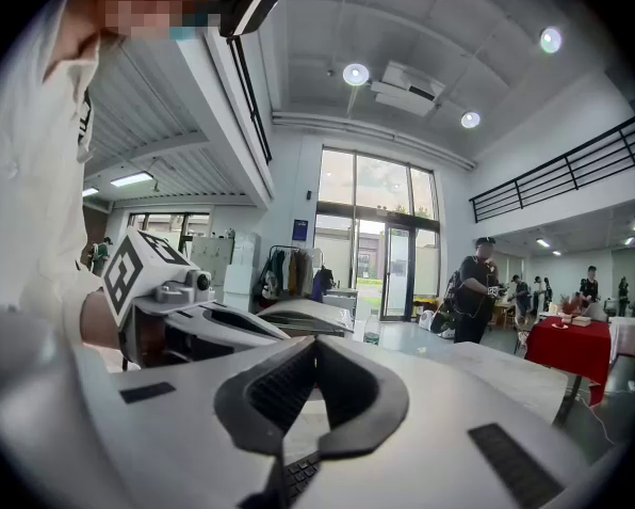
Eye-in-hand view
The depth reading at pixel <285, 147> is 3.83 meters.
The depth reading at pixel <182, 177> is 2.60 meters.
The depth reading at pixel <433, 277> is 3.89 meters.
